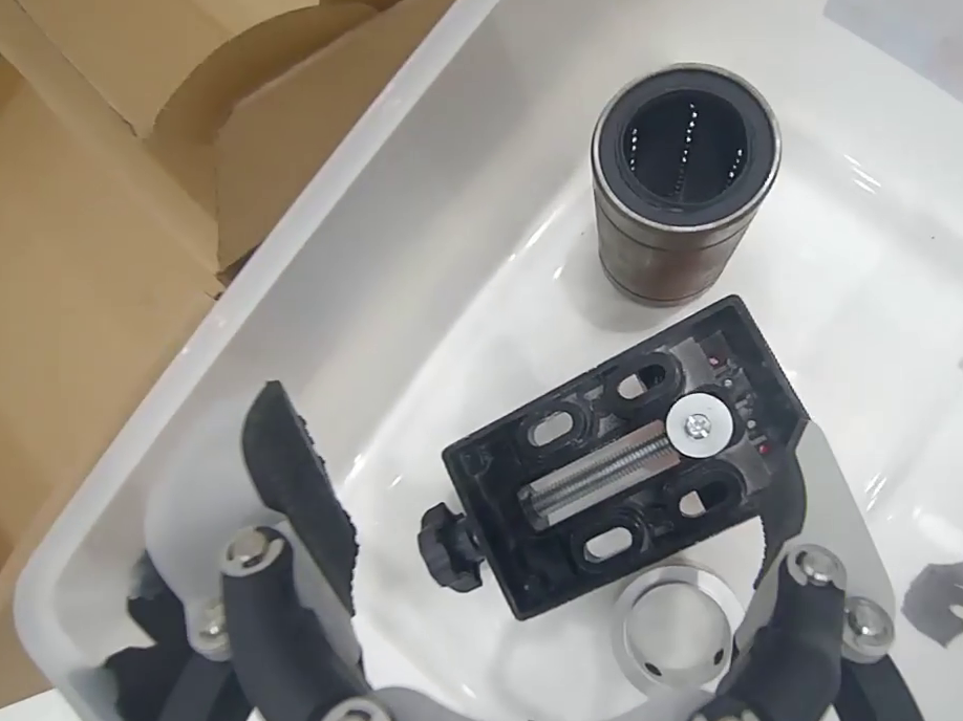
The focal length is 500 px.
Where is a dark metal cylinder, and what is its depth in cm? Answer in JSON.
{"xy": [687, 139], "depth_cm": 14.3}
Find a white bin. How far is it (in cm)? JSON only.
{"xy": [939, 243], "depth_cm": 19.0}
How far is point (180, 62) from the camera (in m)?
0.14
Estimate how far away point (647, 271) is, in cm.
16.6
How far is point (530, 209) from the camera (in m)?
0.21
